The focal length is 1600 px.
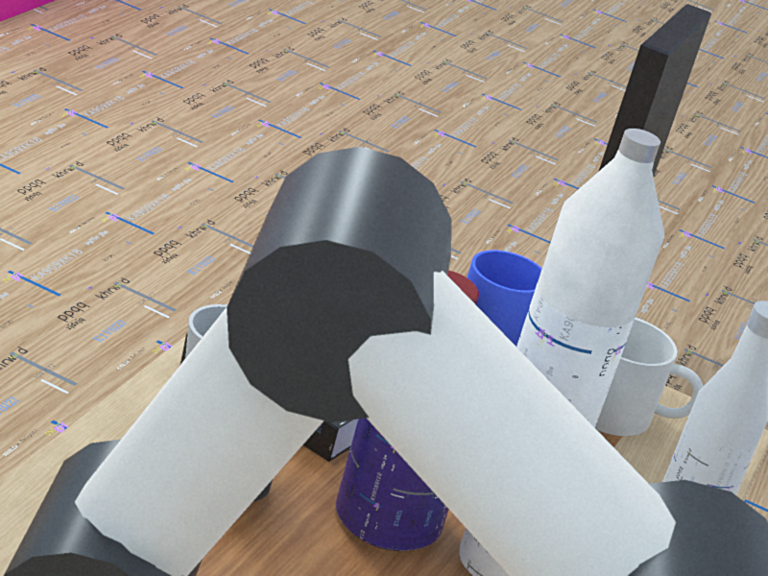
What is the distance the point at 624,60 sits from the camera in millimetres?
4541

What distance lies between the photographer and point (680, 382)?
3074 millimetres

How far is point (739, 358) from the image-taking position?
127.8 centimetres

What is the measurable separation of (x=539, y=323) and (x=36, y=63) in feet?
8.221

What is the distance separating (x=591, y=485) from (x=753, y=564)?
0.083 m

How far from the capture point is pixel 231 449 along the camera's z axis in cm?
85.8

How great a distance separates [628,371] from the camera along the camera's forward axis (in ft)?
4.769

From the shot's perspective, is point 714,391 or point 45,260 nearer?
point 714,391

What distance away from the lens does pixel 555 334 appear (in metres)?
1.349

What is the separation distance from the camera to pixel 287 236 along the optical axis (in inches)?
30.89

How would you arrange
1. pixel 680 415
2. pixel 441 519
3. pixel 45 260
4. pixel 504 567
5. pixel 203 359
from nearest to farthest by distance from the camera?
pixel 504 567 < pixel 203 359 < pixel 441 519 < pixel 680 415 < pixel 45 260

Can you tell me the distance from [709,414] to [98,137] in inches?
90.78

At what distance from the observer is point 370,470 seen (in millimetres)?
1237

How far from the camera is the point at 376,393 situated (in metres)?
0.795

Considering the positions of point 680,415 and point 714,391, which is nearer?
point 714,391

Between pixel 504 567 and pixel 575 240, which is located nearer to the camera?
pixel 504 567

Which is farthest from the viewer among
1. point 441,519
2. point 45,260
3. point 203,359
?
point 45,260

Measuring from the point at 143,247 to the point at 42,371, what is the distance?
0.478 meters

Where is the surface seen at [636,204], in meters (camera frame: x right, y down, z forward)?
(0.204, -0.067, 1.297)

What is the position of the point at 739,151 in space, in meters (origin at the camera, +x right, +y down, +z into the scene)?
(0.924, -0.355, 4.158)

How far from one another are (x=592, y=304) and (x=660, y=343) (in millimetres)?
211

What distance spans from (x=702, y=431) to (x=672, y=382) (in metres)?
1.791

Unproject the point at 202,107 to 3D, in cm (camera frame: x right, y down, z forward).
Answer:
(-41.3, -41.1, 363.5)
